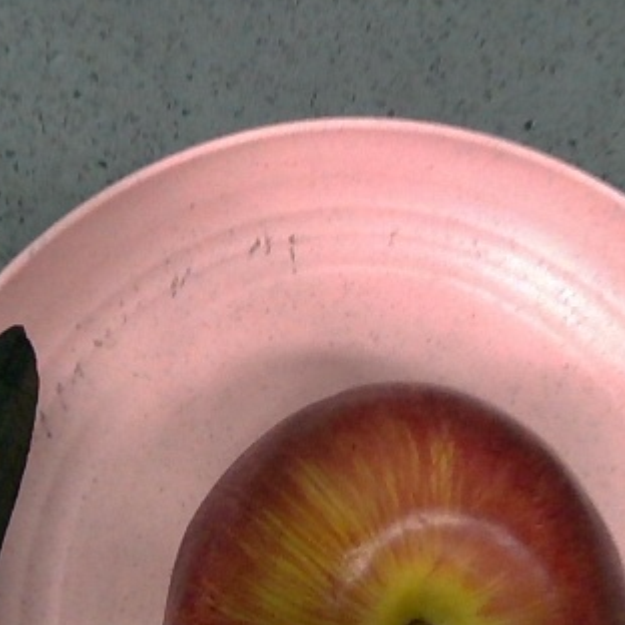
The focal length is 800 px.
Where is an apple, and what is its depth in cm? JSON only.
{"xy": [399, 555], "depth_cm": 11.6}
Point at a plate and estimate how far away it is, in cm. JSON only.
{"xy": [331, 233], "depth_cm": 20.6}
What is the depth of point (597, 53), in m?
0.260
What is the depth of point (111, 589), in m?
0.172
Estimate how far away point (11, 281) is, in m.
0.174
